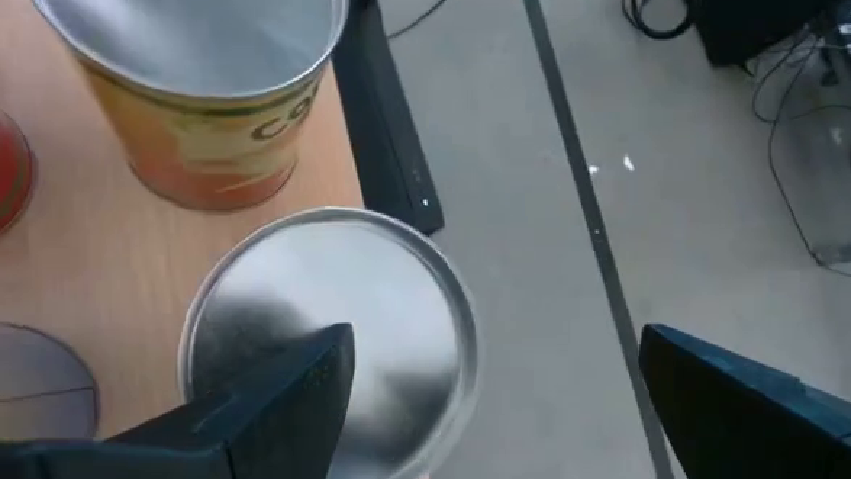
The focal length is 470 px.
how far is the silver-topped can @ (368, 293) off the gripper centerline, left or right? Use mm. Count right as positive.
-34
Is the silver-topped can @ (368, 293) beyond where the jaws end up after a 30 millimeters advance along their pointing direction? (yes/no)
No
What's the left-right and up-down distance between where the gripper is pointing and the orange corn can @ (205, 83)? Use mm. Positive means right and down.
(-70, -56)
